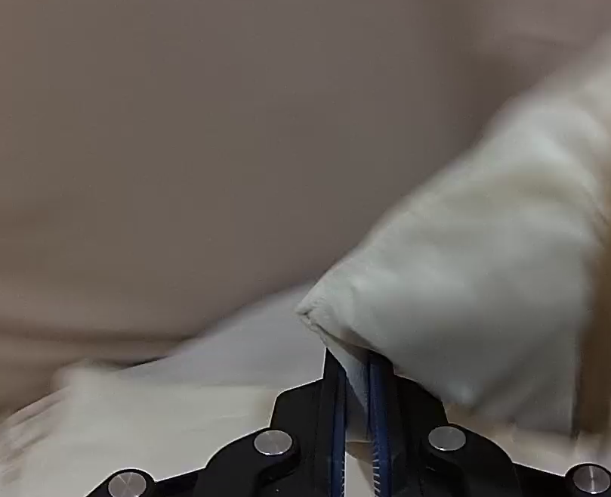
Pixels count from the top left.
Operator: Less than 50 centimeters from the camera: is that where the spot at pixel (151,141) is?
A) Yes
B) No
Robot: A
Operator: Depth order question: does the spot at pixel (313,71) come after the spot at pixel (203,221) going away from the camera?
A) No
B) Yes
Robot: A
Operator: how far is it the spot at pixel (442,80) to the spot at pixel (281,125)
A) 12.8 centimeters
B) 25.1 centimeters
C) 6.5 centimeters
Robot: A
Operator: Say the depth of the spot at pixel (281,125).
A) 24.7 centimeters
B) 51.5 centimeters
C) 35.7 centimeters
D) 74.3 centimeters
Robot: C
Operator: What is the direct line distance between the spot at pixel (203,221) and the spot at pixel (248,415)?
A) 8.4 centimeters
B) 16.3 centimeters
Robot: B
Operator: How far away does the spot at pixel (405,71) sit from the point where this was shot?
A) 34.4 centimeters
B) 68.0 centimeters
Robot: A
Operator: Give me the depth of the spot at pixel (442,80).
A) 15.3 centimeters
B) 31.3 centimeters
Robot: B
Operator: what is distance of the spot at pixel (248,415) to the camera
A) 16.2 centimeters
B) 33.9 centimeters
C) 71.2 centimeters
Robot: B
